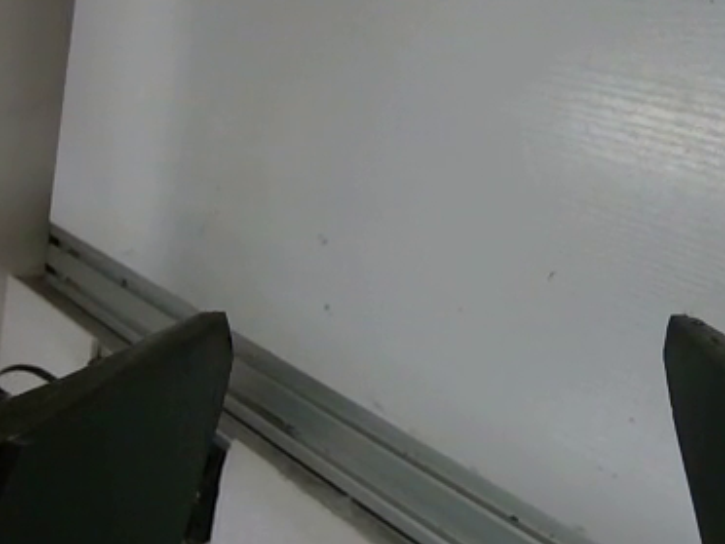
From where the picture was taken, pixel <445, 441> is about 40.0 centimetres away.
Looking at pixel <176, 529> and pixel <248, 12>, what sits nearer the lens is pixel <176, 529>.
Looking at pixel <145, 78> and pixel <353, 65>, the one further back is pixel <145, 78>.
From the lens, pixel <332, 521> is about 45.7 centimetres away.
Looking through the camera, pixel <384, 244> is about 42.8 centimetres away.
